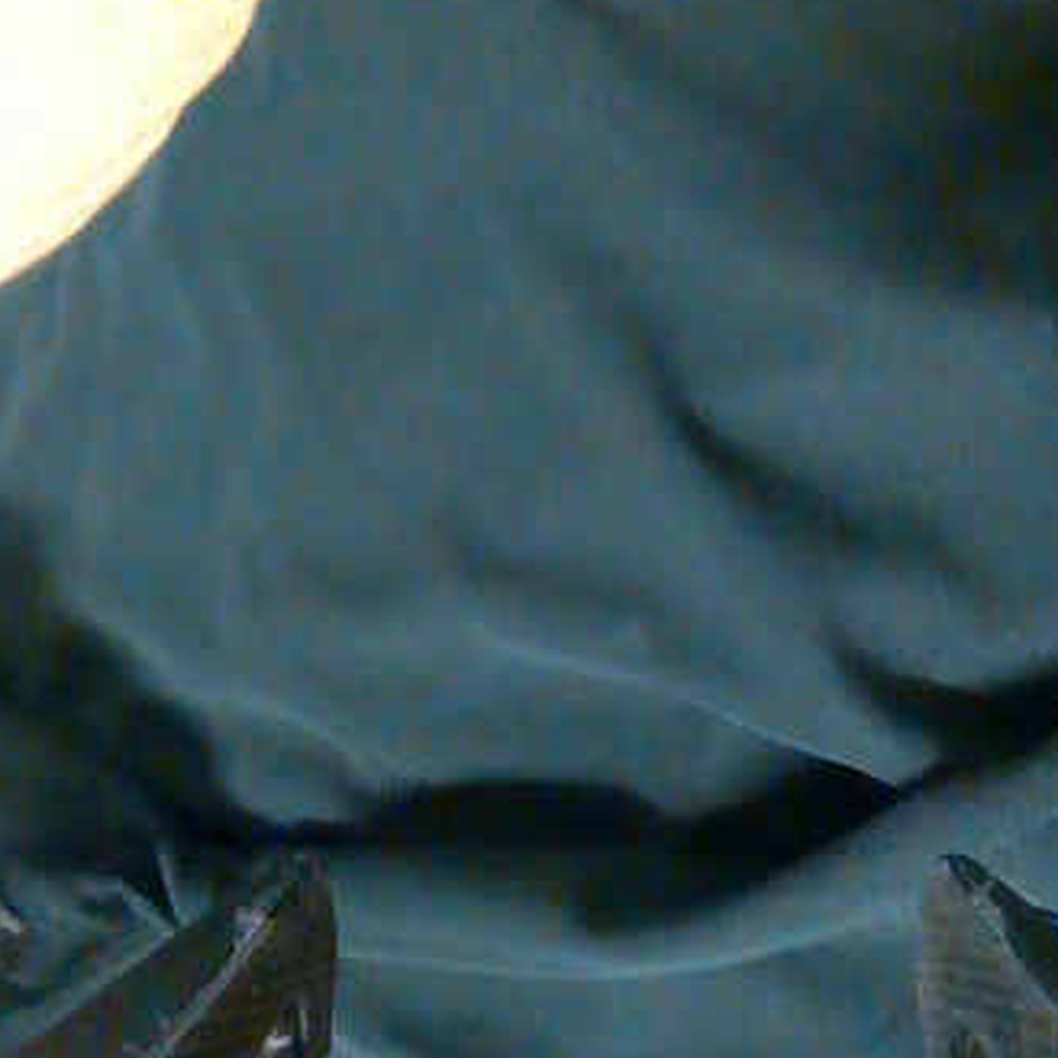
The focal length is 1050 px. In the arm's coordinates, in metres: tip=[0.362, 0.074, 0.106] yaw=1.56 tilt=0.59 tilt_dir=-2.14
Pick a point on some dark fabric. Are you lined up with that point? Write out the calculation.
Dark fabric: pixel (762, 433)
Going straight down, the gripper lands at: (924, 687)
Error right in the image ~ -0.029 m
Error up in the image ~ 0.044 m
Image right, in the arm's axes = (cos(yaw), sin(yaw)) = (cos(1.56), sin(1.56)) = (0.011, 1.000)
Image up, in the arm's axes = (-sin(yaw), cos(yaw)) = (-1.000, 0.011)
Move = error right * image right + error up * image up = -0.029 * (0.011, 1.000) + 0.044 * (-1.000, 0.011) = (-0.044, -0.029) m
New position = tip + move = (0.362, 0.074) + (-0.044, -0.029) = (0.318, 0.045) m
Distance to move = sqrt((-0.044)**2 + (-0.029)**2) = 0.053 m
Lined up (within 0.02 m)? 0.053 >= 0.02, so no
